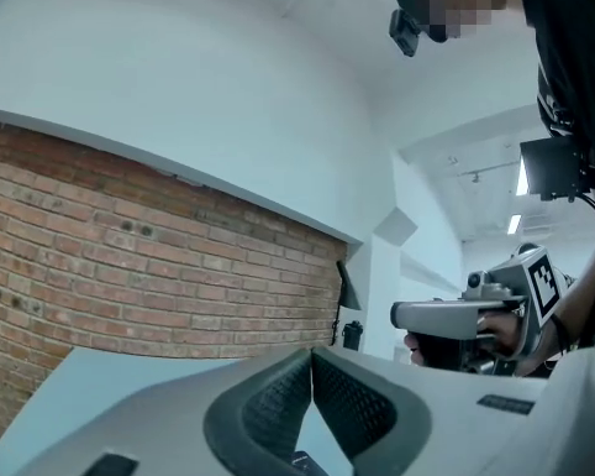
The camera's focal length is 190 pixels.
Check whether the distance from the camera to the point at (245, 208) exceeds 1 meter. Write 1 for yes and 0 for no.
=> 0
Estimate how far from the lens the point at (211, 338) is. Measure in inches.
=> 24.8 inches
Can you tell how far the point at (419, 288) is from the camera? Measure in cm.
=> 227.0 centimeters
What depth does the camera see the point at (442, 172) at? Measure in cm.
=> 270.1 centimeters
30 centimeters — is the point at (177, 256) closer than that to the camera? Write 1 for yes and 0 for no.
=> 0
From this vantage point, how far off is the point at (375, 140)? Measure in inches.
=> 50.8 inches
